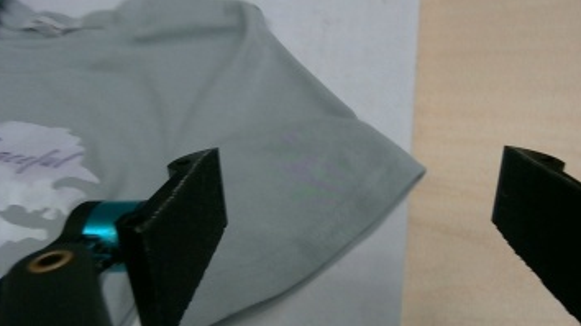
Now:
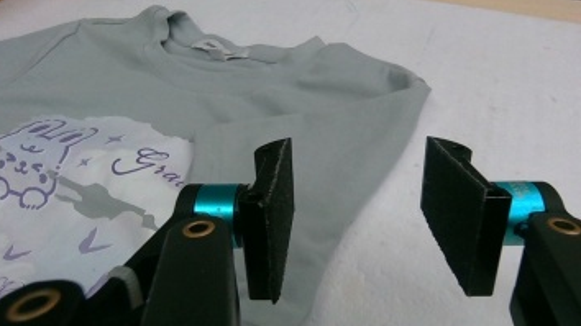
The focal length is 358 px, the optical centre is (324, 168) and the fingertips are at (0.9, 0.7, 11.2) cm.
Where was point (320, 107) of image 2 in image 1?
[158, 56]
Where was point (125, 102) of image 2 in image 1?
out of view
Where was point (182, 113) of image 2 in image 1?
[17, 97]
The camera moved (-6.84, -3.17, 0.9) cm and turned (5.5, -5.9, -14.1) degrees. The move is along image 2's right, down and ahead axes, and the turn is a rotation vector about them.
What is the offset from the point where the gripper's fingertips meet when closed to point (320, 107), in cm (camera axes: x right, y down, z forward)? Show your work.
Match in image 1: (158, 56)
Lens distortion: small
With the camera's turn undone = (158, 56) rotated by (-5.5, 5.9, 14.1) degrees = (230, 66)
Shift in x = 230 - 320 = -90 px
Pixels from centre = 230 - 324 = -94 px
Depth = (focal length * move right - pixels from centre * move ahead) / shift = (358 * (-6.84) - (-94) * 0.9) / (-90) = (-2448.72 - (-84.6)) / (-90) = -2364.12 / (-90) = 26.3 cm
Right of the camera = (x - centre x) * depth / focal length = (320 - 324) * 26.3 / 358 = -0.3 cm
Down from the camera = (y - centre y) * depth / focal length = (107 - 168) * 26.3 / 358 = -4.5 cm
From the fingertips = (right, down, depth) - fingertips = (-0.3, -4.5, 26.3) - (0.9, 0.7, 11.2) = (-1.2, -5.2, 15.1) cm
If I closed now, would that point be between the fingertips? no
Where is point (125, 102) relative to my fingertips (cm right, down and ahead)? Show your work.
Match in image 1: out of view, so can't triangulate
Estimated depth ≈ 28.0 cm
Right of the camera = (x - centre x) * depth / focal length = (125 - 324) * 28.0 / 358 = -15.6 cm
Down from the camera = (y - centre y) * depth / focal length = (102 - 168) * 28.0 / 358 = -5.2 cm
From the fingertips = (right, down, depth) - fingertips = (-15.6, -5.2, 28.0) - (0.9, 0.7, 11.2) = (-16.5, -5.9, 16.8) cm
If I closed now, would that point be between the fingertips? no
